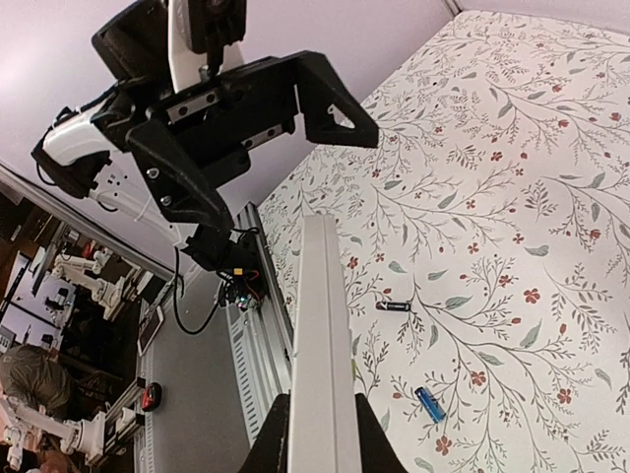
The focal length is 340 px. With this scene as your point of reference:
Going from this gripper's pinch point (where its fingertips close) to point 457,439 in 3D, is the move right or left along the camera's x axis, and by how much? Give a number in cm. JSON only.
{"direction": "right", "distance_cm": 13.2}

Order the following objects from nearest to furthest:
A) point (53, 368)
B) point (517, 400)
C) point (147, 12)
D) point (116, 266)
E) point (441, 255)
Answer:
point (147, 12) → point (517, 400) → point (441, 255) → point (116, 266) → point (53, 368)

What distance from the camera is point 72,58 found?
0.501 m

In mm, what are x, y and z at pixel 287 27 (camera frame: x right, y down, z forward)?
(-61, -441, 618)

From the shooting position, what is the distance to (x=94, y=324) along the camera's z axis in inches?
128.43

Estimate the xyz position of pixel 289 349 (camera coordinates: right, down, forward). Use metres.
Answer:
(-0.039, 0.167, 0.476)

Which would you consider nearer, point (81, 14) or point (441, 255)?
point (441, 255)

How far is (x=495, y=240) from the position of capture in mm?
340

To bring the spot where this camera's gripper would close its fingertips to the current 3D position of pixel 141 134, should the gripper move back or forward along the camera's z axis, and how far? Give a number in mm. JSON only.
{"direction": "forward", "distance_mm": 65}

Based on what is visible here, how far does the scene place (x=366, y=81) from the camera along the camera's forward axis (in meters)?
0.732

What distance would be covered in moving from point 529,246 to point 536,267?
26 mm

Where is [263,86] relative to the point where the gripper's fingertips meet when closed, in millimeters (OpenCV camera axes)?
(-35, -148, 107)

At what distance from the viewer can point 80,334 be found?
305.7 centimetres

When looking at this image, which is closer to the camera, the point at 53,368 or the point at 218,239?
the point at 218,239

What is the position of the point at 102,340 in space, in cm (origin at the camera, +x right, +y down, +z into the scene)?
(-247.3, 121.3, 322.4)

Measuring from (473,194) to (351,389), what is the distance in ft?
1.250

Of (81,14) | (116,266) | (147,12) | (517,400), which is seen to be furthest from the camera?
(116,266)

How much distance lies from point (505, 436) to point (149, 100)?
0.429 m

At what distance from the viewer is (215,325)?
2.120 ft

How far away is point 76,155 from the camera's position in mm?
361

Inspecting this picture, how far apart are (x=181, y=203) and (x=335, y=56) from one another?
64.0cm

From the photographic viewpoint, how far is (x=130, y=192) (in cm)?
48.3

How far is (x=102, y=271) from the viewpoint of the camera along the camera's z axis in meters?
1.215

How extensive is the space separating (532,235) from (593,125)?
0.173 meters

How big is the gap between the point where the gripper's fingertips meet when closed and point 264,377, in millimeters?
426

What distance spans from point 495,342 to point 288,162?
621 millimetres

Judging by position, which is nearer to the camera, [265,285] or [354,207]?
[354,207]
